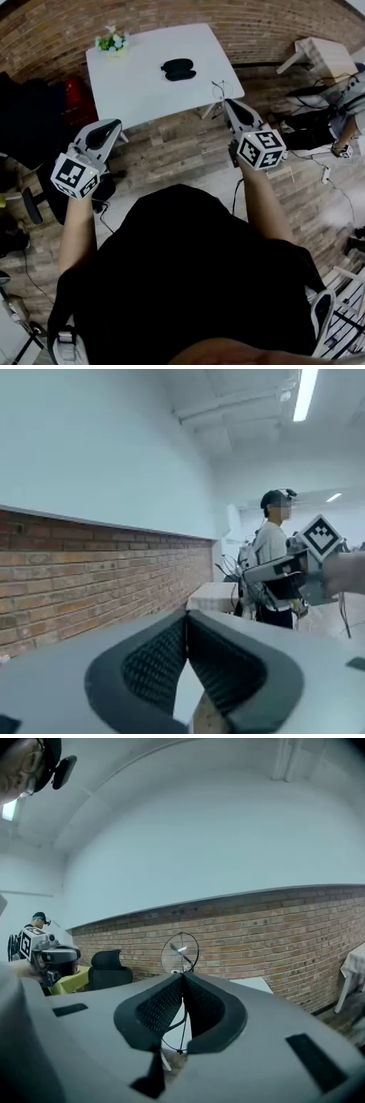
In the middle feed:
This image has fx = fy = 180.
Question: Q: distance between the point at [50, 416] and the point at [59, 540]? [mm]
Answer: 539

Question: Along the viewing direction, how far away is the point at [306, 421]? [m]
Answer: 2.44

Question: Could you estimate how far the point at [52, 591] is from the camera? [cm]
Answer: 69

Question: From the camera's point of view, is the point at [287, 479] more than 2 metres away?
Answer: Yes.

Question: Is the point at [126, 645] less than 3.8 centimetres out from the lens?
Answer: No.

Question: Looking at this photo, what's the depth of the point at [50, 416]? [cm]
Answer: 48

